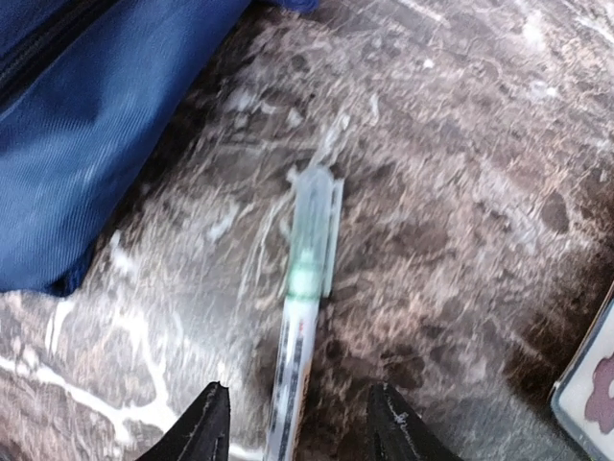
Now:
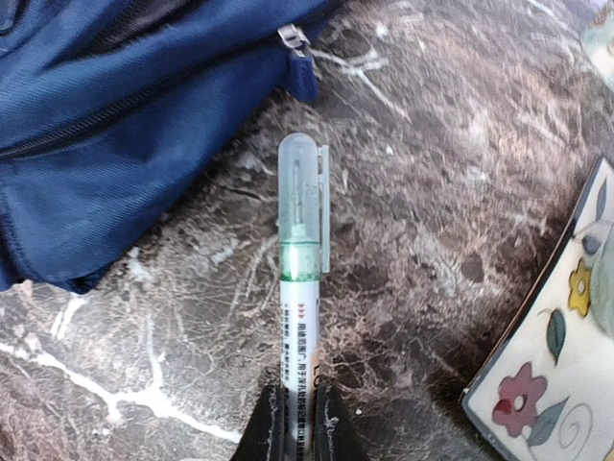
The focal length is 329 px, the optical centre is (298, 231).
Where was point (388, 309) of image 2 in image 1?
[451, 280]
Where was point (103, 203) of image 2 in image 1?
[48, 186]
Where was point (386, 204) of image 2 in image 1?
[434, 133]
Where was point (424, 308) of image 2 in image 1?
[499, 274]
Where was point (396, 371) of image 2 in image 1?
[466, 362]
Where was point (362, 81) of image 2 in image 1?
out of view
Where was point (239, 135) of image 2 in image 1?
[227, 70]
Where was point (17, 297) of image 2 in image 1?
[9, 308]
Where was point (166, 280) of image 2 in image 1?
[155, 270]
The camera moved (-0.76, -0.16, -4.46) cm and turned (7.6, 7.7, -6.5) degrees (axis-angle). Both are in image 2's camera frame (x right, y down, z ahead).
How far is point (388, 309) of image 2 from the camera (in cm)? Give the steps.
Match in image 1: (451, 280)
Lens distortion: too large to triangulate
Depth by eye ≈ 15.2 cm
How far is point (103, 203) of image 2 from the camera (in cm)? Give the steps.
Match in image 1: (48, 186)
Lens distortion: too large to triangulate
Depth by eye ≈ 11.6 cm
